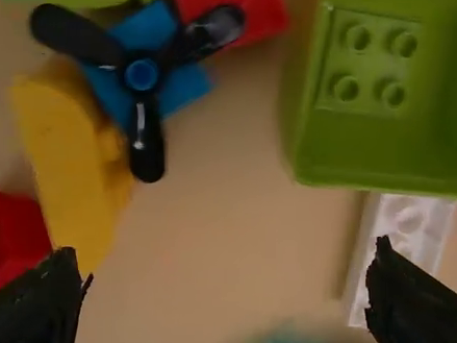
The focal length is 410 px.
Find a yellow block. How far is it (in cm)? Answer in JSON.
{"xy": [73, 146], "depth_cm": 11.9}
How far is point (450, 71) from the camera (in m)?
0.134
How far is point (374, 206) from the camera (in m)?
0.161
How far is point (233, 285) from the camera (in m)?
0.173
